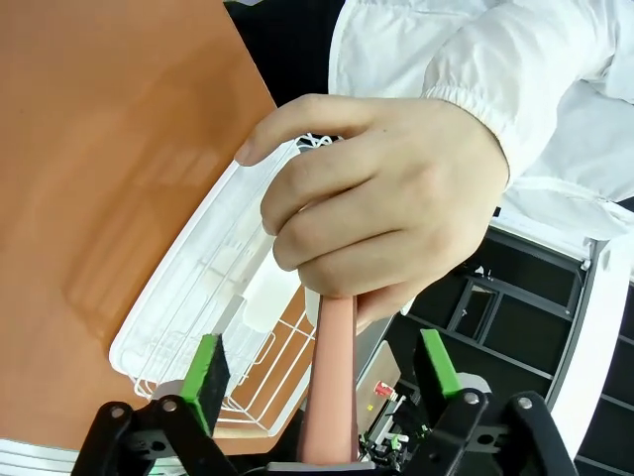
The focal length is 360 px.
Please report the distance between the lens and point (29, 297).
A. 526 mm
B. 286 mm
B
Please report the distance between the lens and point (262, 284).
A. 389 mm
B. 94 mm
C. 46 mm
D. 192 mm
A
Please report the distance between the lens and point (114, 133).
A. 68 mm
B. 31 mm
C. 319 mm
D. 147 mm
C
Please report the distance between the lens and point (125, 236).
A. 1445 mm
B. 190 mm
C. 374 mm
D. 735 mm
C
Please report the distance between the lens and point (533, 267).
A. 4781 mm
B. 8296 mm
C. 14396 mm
A
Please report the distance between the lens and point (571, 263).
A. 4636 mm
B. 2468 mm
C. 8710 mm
A
